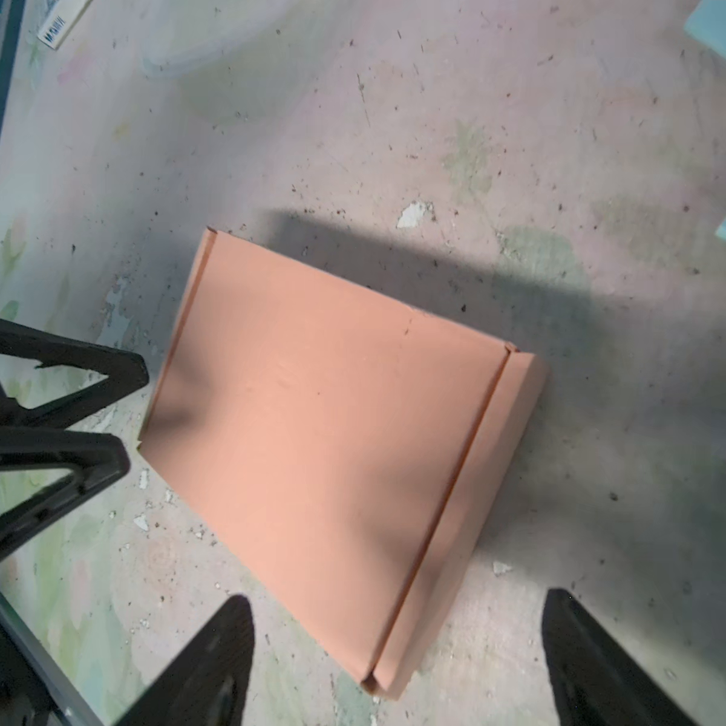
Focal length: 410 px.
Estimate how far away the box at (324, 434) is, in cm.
13.4
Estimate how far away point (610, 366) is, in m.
0.14
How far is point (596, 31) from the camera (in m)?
0.15
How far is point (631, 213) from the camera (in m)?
0.14
